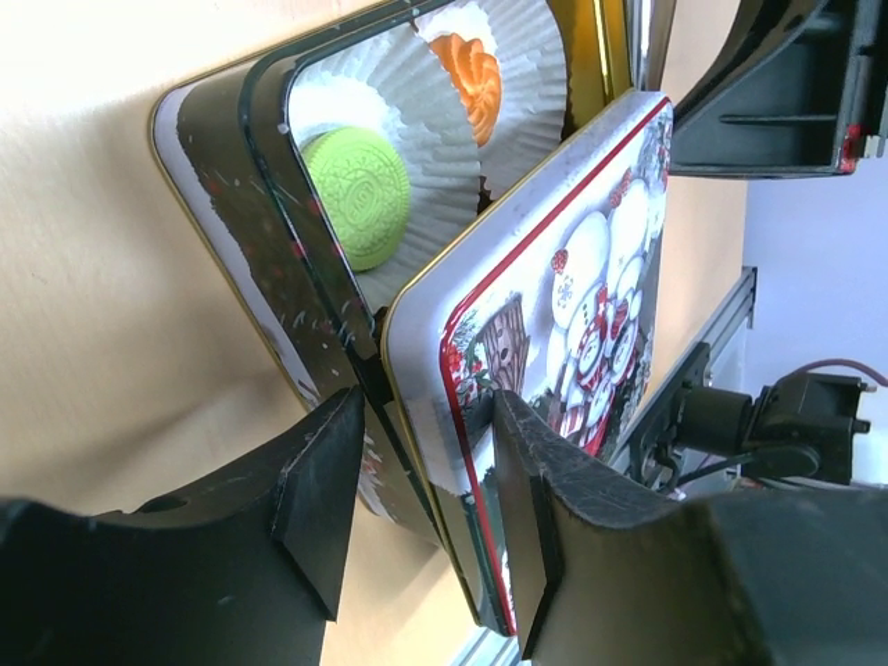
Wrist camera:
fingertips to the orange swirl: 111 millimeters
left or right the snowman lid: right
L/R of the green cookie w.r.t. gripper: left
